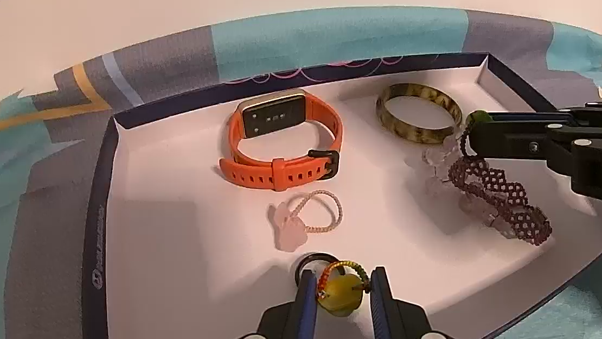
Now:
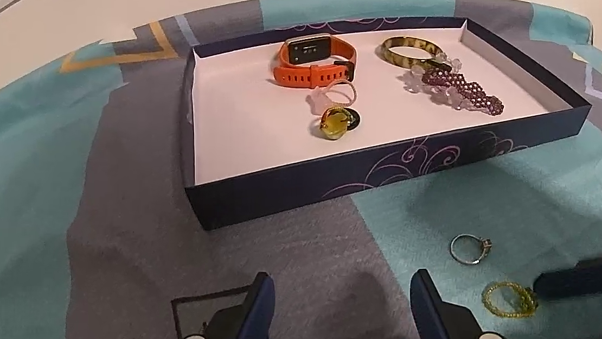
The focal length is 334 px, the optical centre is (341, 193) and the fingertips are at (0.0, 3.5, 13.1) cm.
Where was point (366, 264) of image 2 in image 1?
out of view
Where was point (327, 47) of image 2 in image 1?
[301, 111]
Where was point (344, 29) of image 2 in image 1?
[325, 77]
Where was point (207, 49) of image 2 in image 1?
[135, 116]
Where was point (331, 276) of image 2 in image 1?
out of view
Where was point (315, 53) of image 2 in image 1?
[283, 120]
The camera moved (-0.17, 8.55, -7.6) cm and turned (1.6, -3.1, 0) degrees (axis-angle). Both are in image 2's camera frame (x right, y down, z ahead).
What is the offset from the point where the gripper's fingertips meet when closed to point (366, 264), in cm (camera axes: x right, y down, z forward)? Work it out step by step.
In image 1: out of view, so can't triangulate
Depth by eye: about 15.4 cm
Right of the camera = (x - centre x) * depth / focal length = (366 - 341) * 15.4 / 334 = 1.2 cm
Down from the camera = (y - centre y) * depth / focal length = (264 - 193) * 15.4 / 334 = 3.3 cm
From the fingertips = (right, down, depth) - fingertips = (1.2, 3.3, 15.4) - (0.0, 3.5, 13.1) = (1.2, -0.2, 2.3) cm
Would closing now pinch that exact spot? no
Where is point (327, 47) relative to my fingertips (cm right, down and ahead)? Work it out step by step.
In image 1: (301, 111)
Lens distortion: too large to triangulate
Depth by eye: about 28.2 cm
Right of the camera: about -1.2 cm
Down from the camera: about -13.2 cm
From the fingertips = (right, down, depth) - fingertips = (-1.2, -13.2, 28.2) - (0.0, 3.5, 13.1) = (-1.2, -16.7, 15.1) cm
Would closing now pinch that exact spot? no
